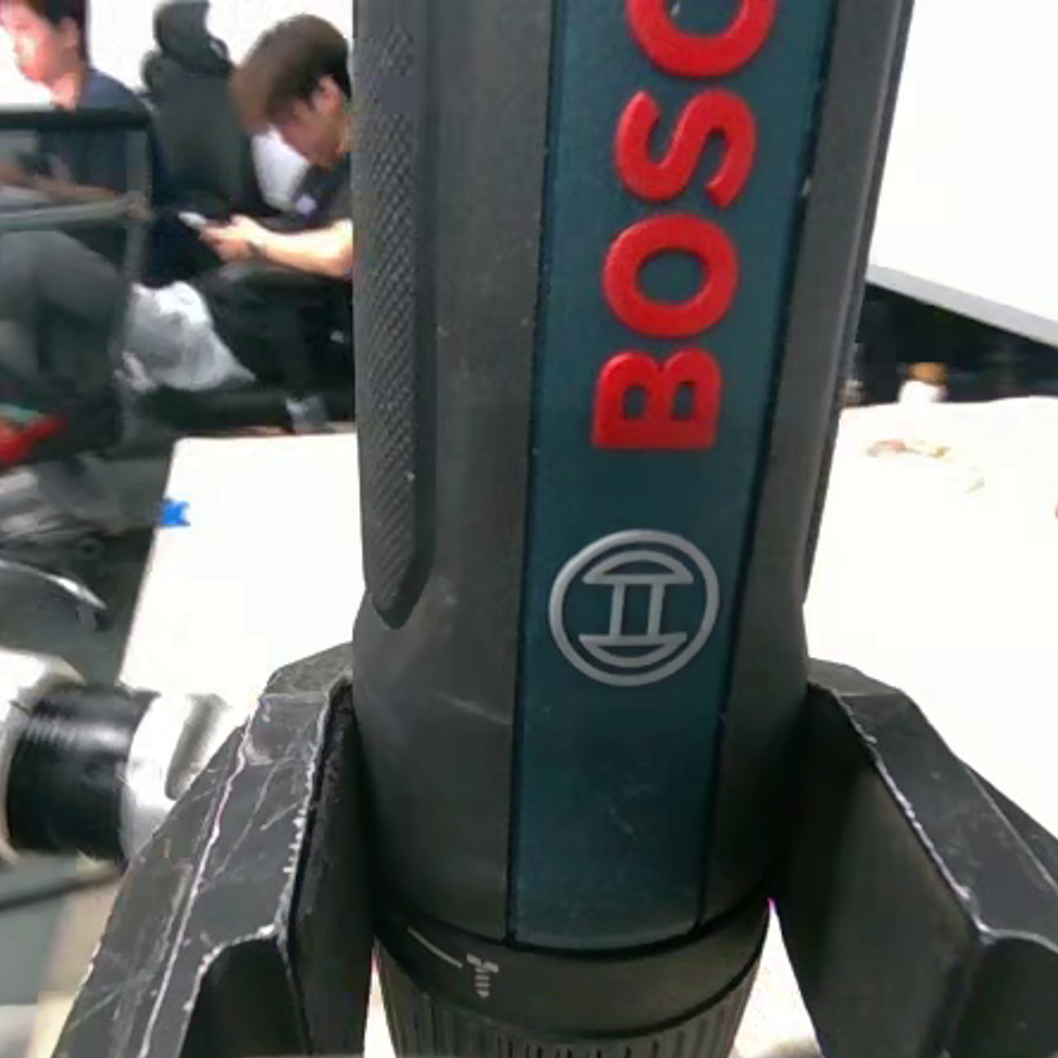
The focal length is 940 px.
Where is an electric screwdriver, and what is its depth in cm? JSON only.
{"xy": [615, 196], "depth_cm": 5.6}
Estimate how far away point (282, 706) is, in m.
0.08
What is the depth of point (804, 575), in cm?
6.9
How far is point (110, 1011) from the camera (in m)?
0.06
